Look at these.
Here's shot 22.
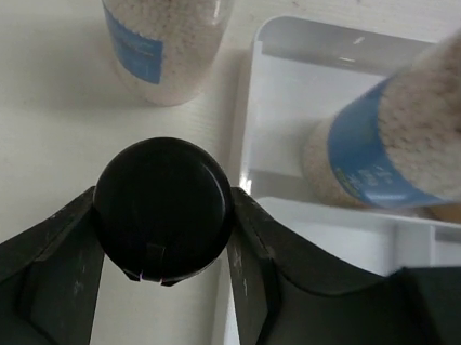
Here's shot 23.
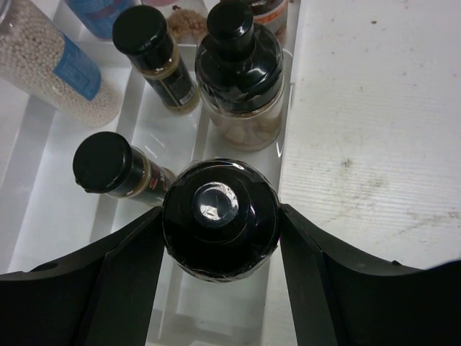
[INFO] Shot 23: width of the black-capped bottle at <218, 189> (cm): 5.1
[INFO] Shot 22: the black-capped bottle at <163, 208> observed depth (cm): 12.0
